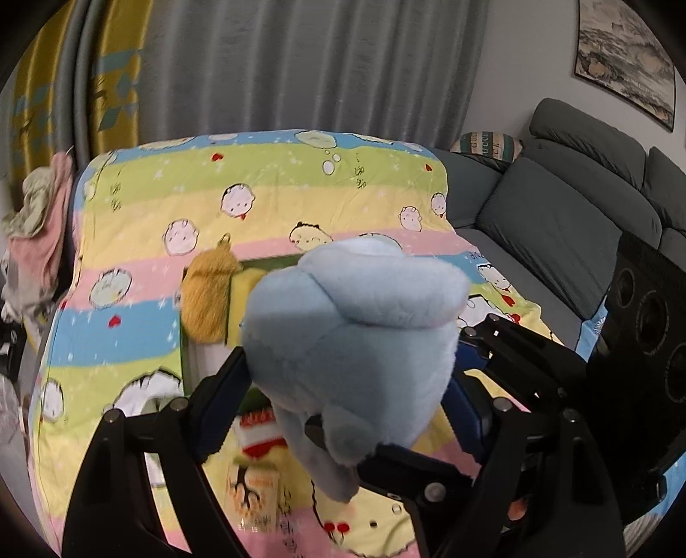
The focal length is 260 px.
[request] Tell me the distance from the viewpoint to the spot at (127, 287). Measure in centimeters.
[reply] Roughly 35 centimeters.
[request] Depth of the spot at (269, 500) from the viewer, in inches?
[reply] Roughly 7 inches.
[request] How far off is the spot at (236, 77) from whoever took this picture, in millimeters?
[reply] Roughly 619 millimeters.
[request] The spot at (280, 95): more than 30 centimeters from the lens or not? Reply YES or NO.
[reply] YES.
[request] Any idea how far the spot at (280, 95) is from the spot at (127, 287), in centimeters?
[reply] Roughly 81 centimeters.
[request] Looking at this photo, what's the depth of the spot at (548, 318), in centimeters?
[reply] Roughly 53 centimeters.
